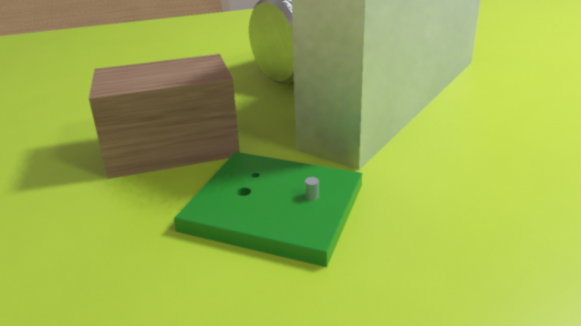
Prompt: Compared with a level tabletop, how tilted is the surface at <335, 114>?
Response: Roughly 90 deg.

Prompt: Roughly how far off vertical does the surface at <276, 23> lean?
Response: Roughly 0 deg.

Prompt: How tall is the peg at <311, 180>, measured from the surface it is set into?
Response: Roughly 0.010 metres.

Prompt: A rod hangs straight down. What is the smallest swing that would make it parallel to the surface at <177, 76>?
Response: Roughly 90 deg.

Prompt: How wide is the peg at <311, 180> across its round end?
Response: Roughly 0.007 metres.

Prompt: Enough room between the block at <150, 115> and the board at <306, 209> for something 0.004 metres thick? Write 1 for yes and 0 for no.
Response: 1

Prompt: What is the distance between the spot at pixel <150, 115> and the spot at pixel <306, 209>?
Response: Roughly 0.109 metres.

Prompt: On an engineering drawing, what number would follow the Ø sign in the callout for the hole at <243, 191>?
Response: Roughly 0.008 metres.

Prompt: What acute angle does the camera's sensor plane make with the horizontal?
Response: Roughly 59 deg.

